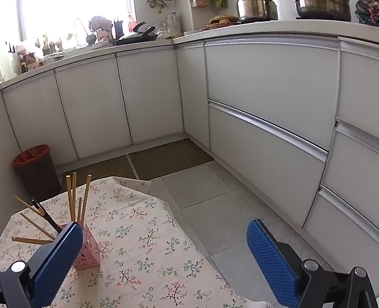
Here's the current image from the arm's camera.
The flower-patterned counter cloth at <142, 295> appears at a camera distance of 34 centimeters.
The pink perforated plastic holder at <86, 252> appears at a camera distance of 37 centimeters.
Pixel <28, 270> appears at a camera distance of 5 centimeters.
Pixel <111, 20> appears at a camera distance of 133 centimeters.
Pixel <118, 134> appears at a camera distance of 135 centimeters.
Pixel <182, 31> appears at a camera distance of 162 centimeters.
